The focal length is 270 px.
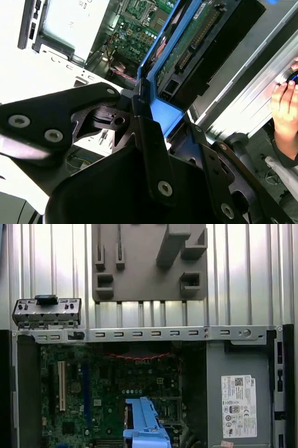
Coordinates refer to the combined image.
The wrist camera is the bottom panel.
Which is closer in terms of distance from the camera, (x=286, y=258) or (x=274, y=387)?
(x=274, y=387)

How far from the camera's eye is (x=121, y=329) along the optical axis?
313mm

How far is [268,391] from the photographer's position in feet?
1.103

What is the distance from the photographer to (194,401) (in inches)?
15.71

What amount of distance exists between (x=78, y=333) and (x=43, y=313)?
0.072m

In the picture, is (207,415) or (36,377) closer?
(207,415)

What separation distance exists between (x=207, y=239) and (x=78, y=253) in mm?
225

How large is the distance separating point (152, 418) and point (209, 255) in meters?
0.401

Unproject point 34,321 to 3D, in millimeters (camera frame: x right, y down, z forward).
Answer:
(-154, -20, 350)

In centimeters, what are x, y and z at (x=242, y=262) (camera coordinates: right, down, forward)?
(17.0, -13.4, 51.0)

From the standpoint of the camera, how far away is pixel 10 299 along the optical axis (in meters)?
0.471

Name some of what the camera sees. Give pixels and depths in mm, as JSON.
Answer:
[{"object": "grey fixture plate", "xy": [147, 244], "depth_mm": 492}, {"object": "grey power-supply box", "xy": [238, 399], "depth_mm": 333}]

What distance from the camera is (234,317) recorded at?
19.74 inches

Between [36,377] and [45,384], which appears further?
[45,384]

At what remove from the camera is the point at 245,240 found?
514 millimetres

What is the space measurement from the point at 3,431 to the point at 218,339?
0.282 m

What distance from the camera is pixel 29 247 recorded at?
0.480 m

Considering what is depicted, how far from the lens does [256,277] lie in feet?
1.673
